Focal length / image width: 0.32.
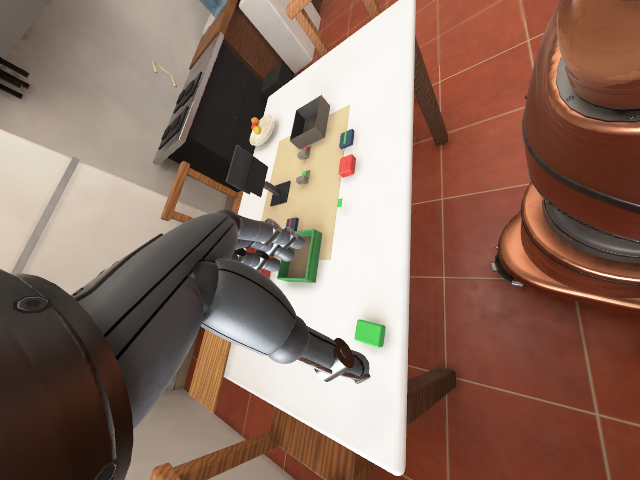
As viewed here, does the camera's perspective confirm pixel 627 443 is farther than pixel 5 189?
No

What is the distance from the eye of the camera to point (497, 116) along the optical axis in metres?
1.26

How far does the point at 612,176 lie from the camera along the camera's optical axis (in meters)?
0.29

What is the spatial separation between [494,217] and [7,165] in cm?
244.2

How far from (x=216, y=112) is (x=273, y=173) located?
161.8 cm

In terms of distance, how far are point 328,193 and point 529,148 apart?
506 millimetres

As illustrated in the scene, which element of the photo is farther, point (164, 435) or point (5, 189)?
point (164, 435)

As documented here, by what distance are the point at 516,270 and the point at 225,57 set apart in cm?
291.9

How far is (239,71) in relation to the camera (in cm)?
239.1

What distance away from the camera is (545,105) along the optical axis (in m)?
0.30

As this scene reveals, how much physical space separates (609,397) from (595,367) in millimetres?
88

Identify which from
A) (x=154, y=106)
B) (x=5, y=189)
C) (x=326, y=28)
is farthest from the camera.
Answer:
(x=326, y=28)

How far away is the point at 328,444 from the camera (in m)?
0.83

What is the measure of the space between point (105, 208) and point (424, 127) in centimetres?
211.1

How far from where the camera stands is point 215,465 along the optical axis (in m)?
0.76

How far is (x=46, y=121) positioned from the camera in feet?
5.88

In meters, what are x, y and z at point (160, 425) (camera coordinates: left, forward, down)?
(1.162, 1.668, 1.352)

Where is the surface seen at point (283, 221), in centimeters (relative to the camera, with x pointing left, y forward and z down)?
(14.1, 88.4, -7.1)

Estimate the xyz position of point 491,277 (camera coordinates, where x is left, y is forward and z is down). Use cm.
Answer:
(-79.2, 105.7, 17.3)

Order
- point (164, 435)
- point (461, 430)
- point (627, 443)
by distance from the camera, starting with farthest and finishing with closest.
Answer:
point (164, 435) → point (461, 430) → point (627, 443)

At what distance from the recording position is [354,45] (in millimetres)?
963

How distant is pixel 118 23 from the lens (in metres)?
2.20
